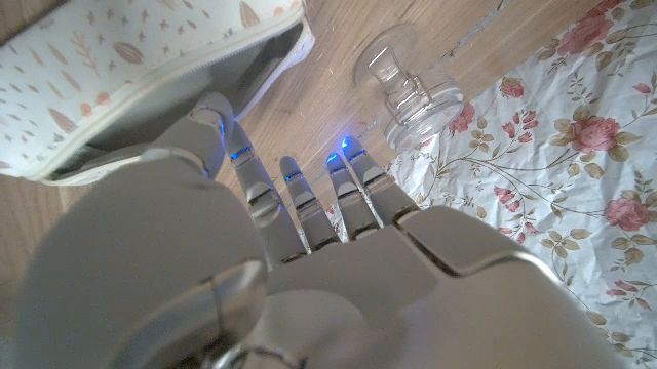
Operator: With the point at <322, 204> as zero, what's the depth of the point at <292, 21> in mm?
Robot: -593mm
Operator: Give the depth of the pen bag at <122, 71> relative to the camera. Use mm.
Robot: 109mm
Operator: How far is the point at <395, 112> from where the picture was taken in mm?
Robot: 198mm
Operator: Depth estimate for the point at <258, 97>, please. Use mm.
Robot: 152mm
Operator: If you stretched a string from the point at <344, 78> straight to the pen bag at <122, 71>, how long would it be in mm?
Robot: 189mm
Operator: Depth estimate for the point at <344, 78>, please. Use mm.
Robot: 245mm
